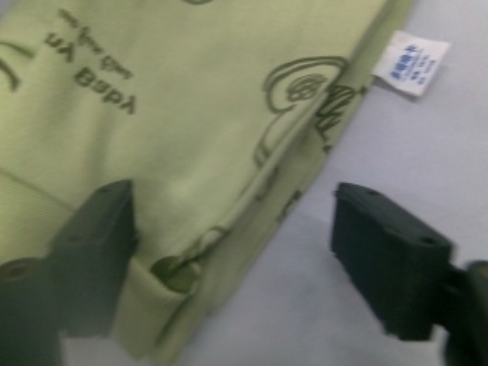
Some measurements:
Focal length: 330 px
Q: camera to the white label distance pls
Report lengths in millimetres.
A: About 135 millimeters from the camera.
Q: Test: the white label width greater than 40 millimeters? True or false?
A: False.
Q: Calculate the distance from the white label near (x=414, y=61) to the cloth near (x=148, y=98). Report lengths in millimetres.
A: I'd say 110 millimeters.
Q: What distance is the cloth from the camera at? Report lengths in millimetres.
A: Depth: 109 millimeters.
